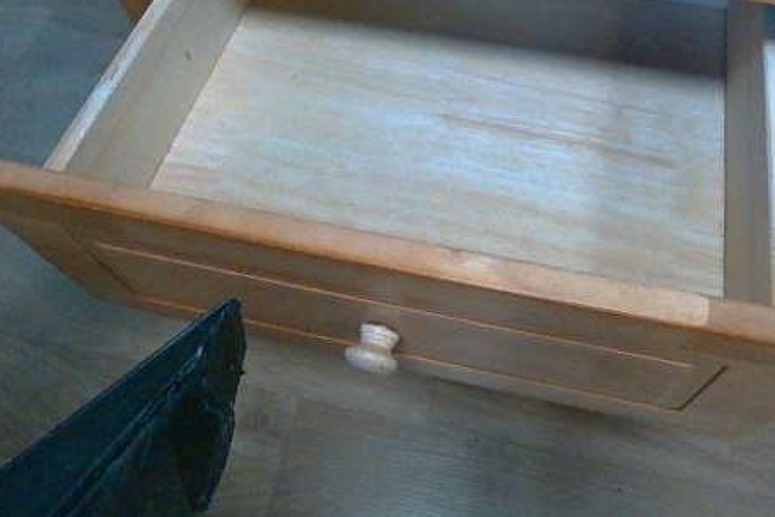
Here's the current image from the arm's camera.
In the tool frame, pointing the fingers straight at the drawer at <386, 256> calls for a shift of 0.03 m left and 0.09 m down.
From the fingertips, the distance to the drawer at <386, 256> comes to 0.16 m.
